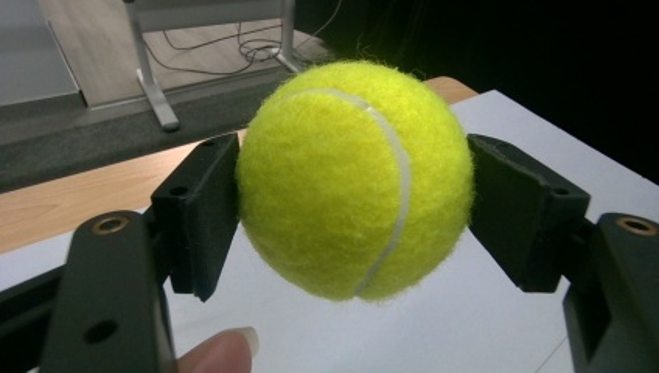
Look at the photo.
Along the viewing direction, how far away is the ball in centimeters?

8.1 centimeters

How broad is the ball in centimeters?

6.8 centimeters

